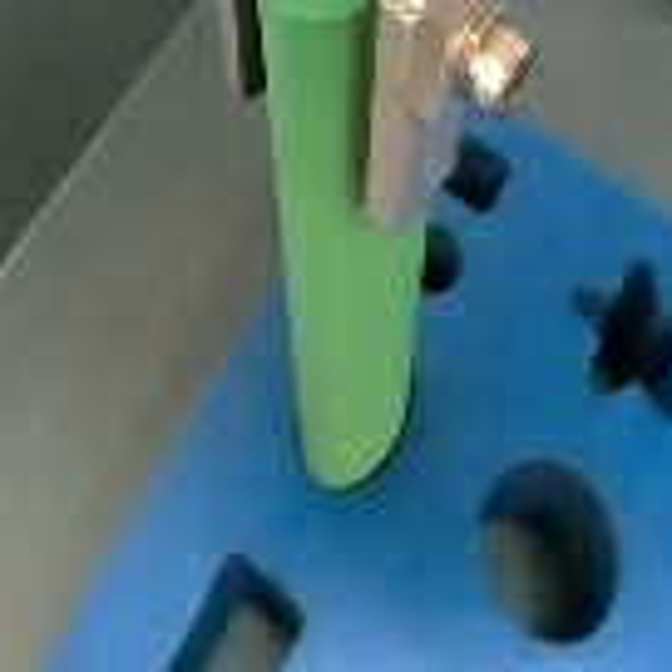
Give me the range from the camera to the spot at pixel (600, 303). about 27.5 centimetres
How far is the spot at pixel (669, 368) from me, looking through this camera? about 28.3 centimetres
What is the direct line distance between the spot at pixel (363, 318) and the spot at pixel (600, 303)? about 13.3 centimetres
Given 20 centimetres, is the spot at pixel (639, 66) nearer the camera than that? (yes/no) no
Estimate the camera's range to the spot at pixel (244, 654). about 27.1 centimetres
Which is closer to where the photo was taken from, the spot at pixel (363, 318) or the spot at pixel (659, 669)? the spot at pixel (363, 318)
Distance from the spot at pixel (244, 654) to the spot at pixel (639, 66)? about 27.2 centimetres
